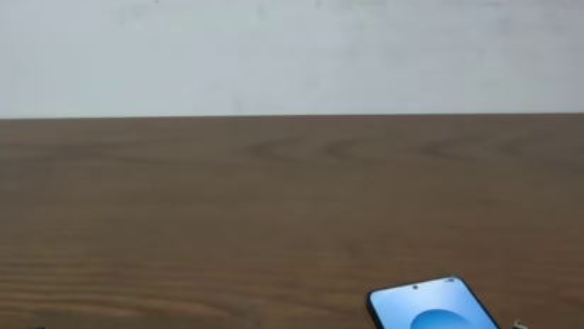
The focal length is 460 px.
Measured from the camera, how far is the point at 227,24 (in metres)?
0.565

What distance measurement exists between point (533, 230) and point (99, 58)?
521 millimetres

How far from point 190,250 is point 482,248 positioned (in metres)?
0.241

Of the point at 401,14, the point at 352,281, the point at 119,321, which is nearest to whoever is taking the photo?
the point at 119,321

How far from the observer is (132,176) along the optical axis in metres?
0.482

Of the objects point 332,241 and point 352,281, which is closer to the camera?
point 352,281

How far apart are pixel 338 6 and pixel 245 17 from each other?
0.110m

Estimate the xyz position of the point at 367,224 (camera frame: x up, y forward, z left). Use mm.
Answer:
(-54, 407, -67)

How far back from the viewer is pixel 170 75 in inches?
23.32

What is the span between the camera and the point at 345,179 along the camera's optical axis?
0.476 m

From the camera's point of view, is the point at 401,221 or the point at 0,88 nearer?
the point at 401,221

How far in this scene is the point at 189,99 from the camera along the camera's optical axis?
1.996 feet

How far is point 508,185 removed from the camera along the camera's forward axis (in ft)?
1.524

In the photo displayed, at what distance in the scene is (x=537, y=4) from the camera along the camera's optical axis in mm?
565

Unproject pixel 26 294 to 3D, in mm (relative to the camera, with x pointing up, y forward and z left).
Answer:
(-96, 331, 197)

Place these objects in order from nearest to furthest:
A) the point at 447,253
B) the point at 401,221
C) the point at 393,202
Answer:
the point at 447,253 → the point at 401,221 → the point at 393,202

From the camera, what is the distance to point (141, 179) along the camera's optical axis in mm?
478

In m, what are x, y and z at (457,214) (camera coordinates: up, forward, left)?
(-0.046, 0.420, -0.151)

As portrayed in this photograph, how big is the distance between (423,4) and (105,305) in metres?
0.474

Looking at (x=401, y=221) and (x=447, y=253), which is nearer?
(x=447, y=253)

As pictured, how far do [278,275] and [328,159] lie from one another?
0.195 meters

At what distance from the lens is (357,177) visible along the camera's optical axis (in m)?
0.479

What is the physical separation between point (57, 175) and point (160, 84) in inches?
7.03
